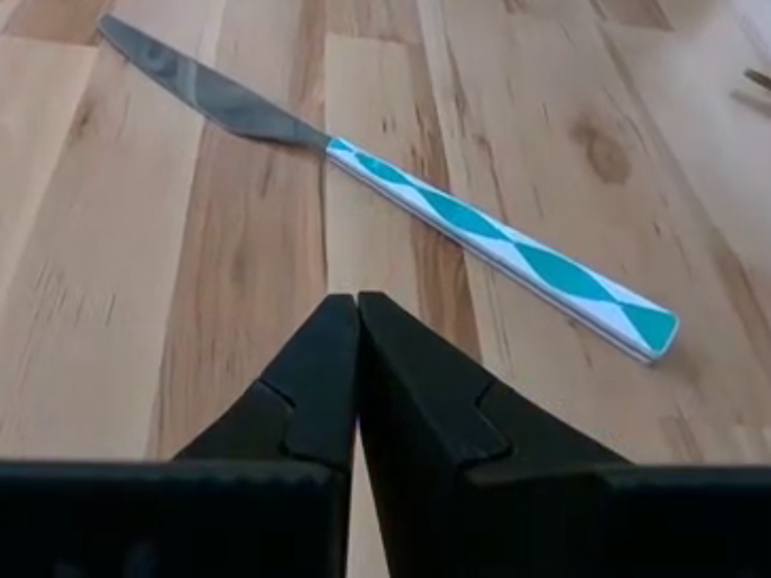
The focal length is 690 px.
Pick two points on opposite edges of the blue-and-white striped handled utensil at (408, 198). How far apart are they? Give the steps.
Actual span ≈ 23.0 cm
Opposite edges: (100, 26), (670, 344)
Apparent span = √((670 - 100)² + (344 - 26)²) = 653 px
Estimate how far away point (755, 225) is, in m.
0.247
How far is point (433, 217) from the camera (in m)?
0.221
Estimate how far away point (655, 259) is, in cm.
22.9
